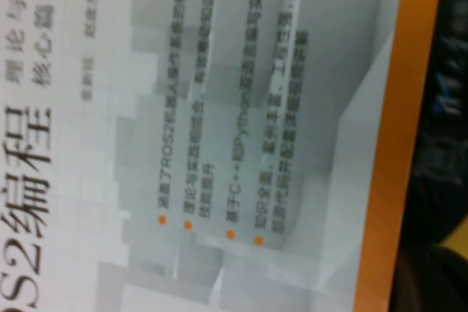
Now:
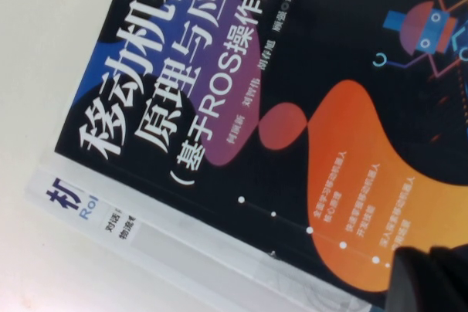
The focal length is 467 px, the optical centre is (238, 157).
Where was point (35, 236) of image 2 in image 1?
out of view
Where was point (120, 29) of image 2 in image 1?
out of view
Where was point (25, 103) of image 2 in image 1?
out of view
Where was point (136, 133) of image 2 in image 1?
out of view
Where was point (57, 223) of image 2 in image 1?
out of view
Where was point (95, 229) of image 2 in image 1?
out of view
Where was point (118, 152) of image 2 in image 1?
out of view
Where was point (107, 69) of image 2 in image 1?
out of view
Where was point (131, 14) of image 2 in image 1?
out of view
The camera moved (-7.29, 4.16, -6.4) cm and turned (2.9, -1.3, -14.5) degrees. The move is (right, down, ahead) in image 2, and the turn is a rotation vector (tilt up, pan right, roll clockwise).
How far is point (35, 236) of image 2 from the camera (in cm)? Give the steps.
In image 1: out of view, so can't triangulate
Estimated depth ≈ 31.2 cm
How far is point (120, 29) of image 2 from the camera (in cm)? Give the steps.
In image 1: out of view, so can't triangulate
Estimated depth ≈ 27.2 cm
